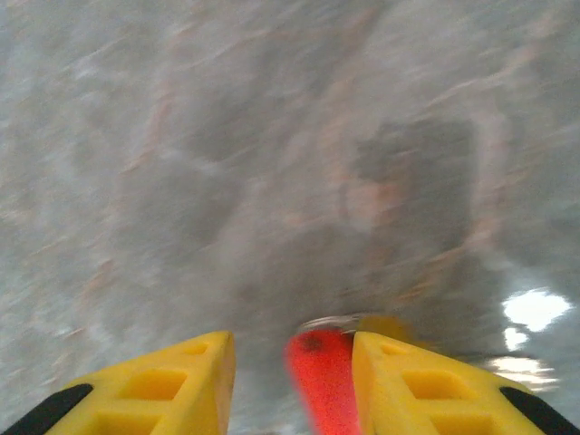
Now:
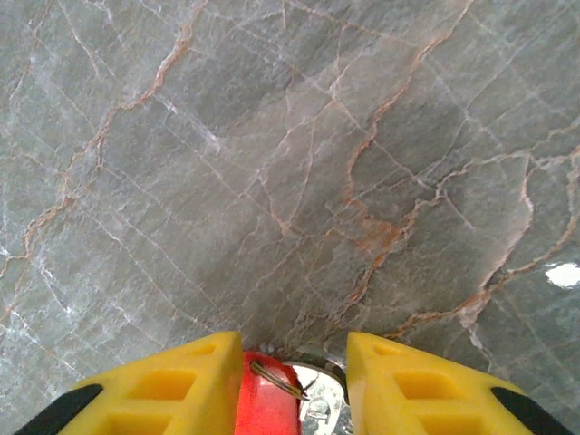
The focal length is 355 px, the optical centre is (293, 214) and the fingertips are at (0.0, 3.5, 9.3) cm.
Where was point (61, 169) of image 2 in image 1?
[91, 240]
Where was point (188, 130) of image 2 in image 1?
[186, 167]
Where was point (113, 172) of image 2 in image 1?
[132, 228]
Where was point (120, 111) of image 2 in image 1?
[128, 172]
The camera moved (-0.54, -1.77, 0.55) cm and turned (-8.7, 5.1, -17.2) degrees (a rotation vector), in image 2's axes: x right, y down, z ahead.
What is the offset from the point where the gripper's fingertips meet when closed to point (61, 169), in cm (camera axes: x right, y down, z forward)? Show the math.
Match in image 1: (91, 240)
Lens distortion: small
With the camera's turn undone = (91, 240) rotated by (8.7, -5.1, 17.2) degrees = (54, 116)
Shift in y = 116 - 169 = -53 px
Pixels from centre = 116 - 214 = -98 px
Depth = (focal length × move down - pixels from centre × move ahead) / shift = (355 × (-1.77) - (-98) × 0.55) / (-53) = (-628.35 - (-53.9)) / (-53) = -574.45 / (-53) = 10.8 cm
Right of the camera = (x - centre x) × depth / focal length = (61 - 293) × 10.8 / 355 = -7.1 cm
Down from the camera = (y - centre y) × depth / focal length = (169 - 214) × 10.8 / 355 = -1.4 cm
From the fingertips = (right, down, depth) - fingertips = (-7.1, -1.4, 10.8) - (0.0, 3.5, 9.3) = (-7.1, -4.9, 1.5) cm
Is that point where the fingertips would close? no
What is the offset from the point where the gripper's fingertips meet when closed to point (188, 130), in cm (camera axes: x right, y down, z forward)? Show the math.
Match in image 1: (186, 167)
Lens distortion: small
With the camera's turn undone = (186, 167) rotated by (8.7, -5.1, 17.2) degrees = (175, 72)
Shift in y = 72 - 130 = -58 px
Pixels from centre = 72 - 214 = -142 px
Depth = (focal length × move down - pixels from centre × move ahead) / shift = (355 × (-1.77) - (-142) × 0.55) / (-58) = (-628.35 - (-78.1)) / (-58) = -550.25 / (-58) = 9.5 cm
Right of the camera = (x - centre x) × depth / focal length = (188 - 293) × 9.5 / 355 = -2.8 cm
Down from the camera = (y - centre y) × depth / focal length = (130 - 214) × 9.5 / 355 = -2.2 cm
From the fingertips = (right, down, depth) - fingertips = (-2.8, -2.2, 9.5) - (0.0, 3.5, 9.3) = (-2.8, -5.7, 0.2) cm
Is that point where the fingertips would close? no
